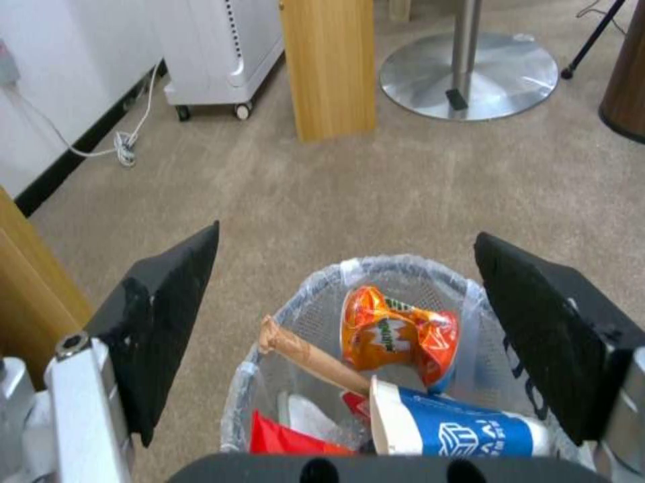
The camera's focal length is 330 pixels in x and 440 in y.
Q: Roughly how far is the point at column 267, row 212 from the blue-white cup at column 457, row 425 in the actual scene? (Unit: metres) Use a full sentence.
A: The real-world distance between the point at column 267, row 212 and the blue-white cup at column 457, row 425 is approximately 0.672 m.
Q: Roughly how far is the point at column 190, row 406 from the point at column 324, row 208 in the actual scene? (Unit: metres) Use a full sentence.
A: The real-world distance between the point at column 190, row 406 and the point at column 324, row 208 is approximately 0.432 m.
Q: Roughly how far is the point at column 312, row 67 from the point at column 400, row 217 in the actual scene? (Unit: metres) Use a full sentence.
A: The real-world distance between the point at column 312, row 67 and the point at column 400, row 217 is approximately 0.397 m.
Q: Roughly how far is the point at column 67, row 100 from the point at column 351, row 323 in the actual scene? (Unit: metres) Use a full sentence.
A: The real-world distance between the point at column 67, row 100 and the point at column 351, row 323 is approximately 1.308 m.
Q: Is the blue-white cup at column 457, row 425 further back in the scene than the point at column 267, row 212? (yes/no)
A: No
